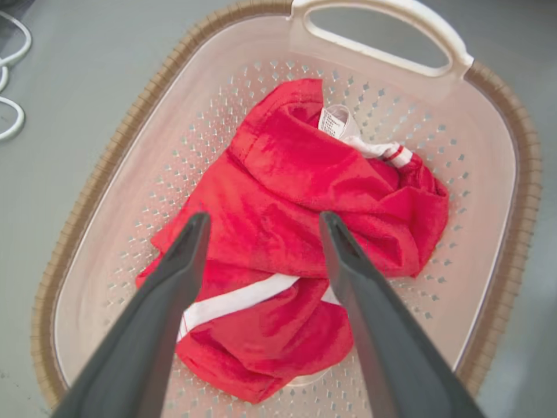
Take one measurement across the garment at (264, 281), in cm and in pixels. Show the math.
Actual size: about 23.0 cm
Endpoints: (194, 372), (370, 145)
Size in pixels = sqrt((370 - 194)^2 + (372 - 145)^2) = 287 px
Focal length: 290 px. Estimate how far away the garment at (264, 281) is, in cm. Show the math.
Depth = focal length * actual size / size in pixels = 290 * 23.0 / 287 = 23.2 cm
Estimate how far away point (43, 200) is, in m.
0.352
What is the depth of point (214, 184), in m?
0.239
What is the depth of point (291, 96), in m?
0.210
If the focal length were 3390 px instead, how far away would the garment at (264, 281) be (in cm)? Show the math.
Depth = focal length * actual size / size in pixels = 3390 * 23.0 / 287 = 271.7 cm
